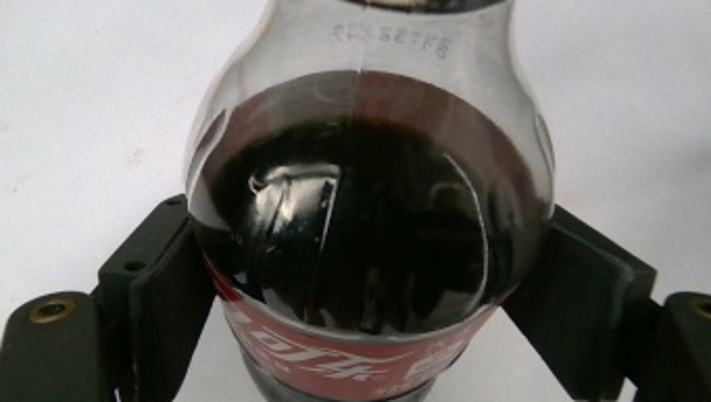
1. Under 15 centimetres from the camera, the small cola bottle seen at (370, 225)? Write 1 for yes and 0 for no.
1
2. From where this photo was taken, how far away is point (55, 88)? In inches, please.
10.4 inches, roughly.
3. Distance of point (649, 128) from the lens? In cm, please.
Maybe 29.3 centimetres.
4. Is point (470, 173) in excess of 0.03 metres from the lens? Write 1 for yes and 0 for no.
1
